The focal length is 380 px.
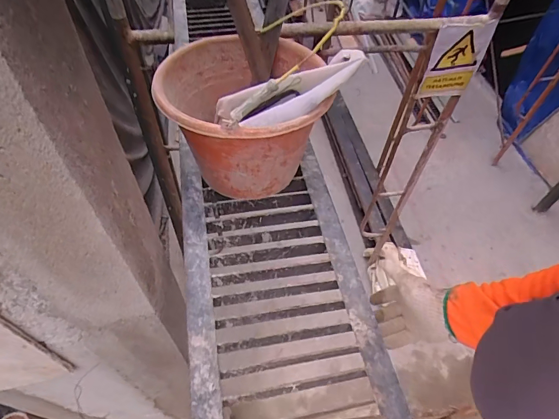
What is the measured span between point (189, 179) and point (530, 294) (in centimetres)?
56.5

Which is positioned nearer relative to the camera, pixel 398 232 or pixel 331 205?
pixel 331 205

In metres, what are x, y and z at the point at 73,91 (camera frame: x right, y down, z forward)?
(-0.189, -0.108, 0.346)

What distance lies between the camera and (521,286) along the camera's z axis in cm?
45.9

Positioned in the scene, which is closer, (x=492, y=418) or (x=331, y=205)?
(x=492, y=418)

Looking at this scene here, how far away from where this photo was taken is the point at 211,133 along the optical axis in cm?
52.0

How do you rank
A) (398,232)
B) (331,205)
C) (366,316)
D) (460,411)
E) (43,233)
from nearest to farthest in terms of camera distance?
(43,233), (366,316), (331,205), (460,411), (398,232)

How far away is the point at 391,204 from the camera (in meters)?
2.728

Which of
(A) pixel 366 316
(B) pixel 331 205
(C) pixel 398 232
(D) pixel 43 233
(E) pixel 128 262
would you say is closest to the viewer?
(D) pixel 43 233

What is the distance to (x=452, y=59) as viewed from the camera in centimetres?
129.4

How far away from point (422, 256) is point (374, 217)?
1.408 feet

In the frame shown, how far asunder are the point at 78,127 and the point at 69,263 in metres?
0.169

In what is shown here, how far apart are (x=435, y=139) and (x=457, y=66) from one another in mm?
378

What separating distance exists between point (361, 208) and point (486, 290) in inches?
92.69

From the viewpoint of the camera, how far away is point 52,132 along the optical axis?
298mm

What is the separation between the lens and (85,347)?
0.639 metres

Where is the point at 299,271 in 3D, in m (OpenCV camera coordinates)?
(0.033, 0.101, 0.617)

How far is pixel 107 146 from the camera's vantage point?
1.402 ft

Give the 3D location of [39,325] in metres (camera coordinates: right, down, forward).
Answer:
(-0.347, 0.168, 0.545)

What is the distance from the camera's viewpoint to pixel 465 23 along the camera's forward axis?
119.4cm

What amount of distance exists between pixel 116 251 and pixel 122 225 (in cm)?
3.9

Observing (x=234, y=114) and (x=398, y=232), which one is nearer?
(x=234, y=114)

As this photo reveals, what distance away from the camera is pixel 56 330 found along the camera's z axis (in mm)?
570
